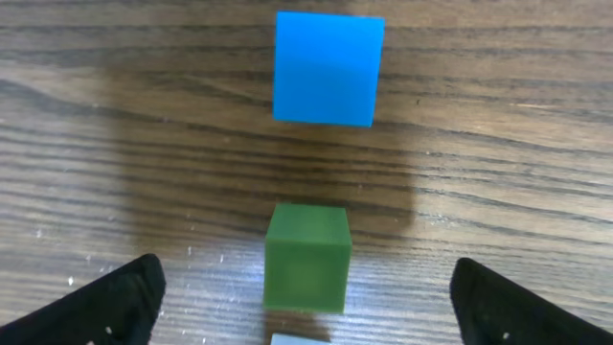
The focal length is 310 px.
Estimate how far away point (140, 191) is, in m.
0.12
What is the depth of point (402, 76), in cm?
10.1
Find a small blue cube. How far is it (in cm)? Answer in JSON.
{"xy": [329, 44], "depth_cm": 7.5}
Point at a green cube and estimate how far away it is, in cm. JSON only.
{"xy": [307, 236], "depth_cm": 9.5}
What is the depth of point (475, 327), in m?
0.09
